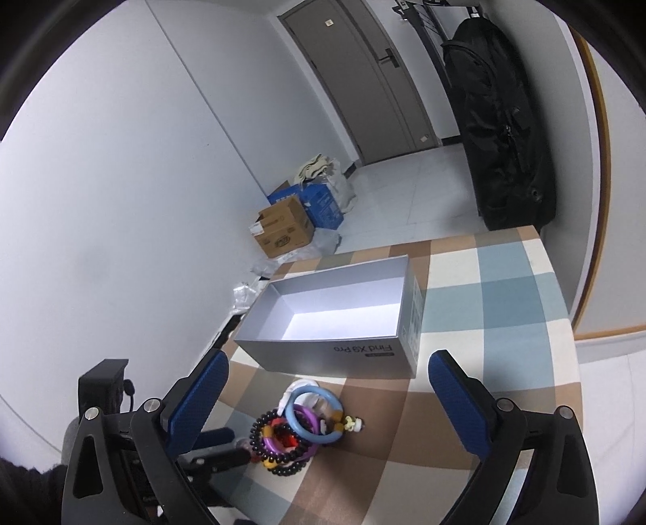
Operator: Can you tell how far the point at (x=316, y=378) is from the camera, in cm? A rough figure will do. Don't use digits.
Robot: twenty-four centimetres
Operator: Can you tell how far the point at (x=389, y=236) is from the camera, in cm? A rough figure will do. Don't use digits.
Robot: one hundred nineteen centimetres
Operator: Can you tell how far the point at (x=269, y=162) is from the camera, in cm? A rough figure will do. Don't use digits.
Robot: one hundred forty-four centimetres
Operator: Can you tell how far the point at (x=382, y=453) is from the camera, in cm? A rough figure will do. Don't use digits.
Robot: fifteen centimetres
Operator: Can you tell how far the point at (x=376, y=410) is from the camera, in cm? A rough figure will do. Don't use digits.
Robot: nineteen centimetres
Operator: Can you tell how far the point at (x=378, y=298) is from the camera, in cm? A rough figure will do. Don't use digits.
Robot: twenty-seven centimetres
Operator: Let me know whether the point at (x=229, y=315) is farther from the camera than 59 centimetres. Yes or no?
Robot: yes
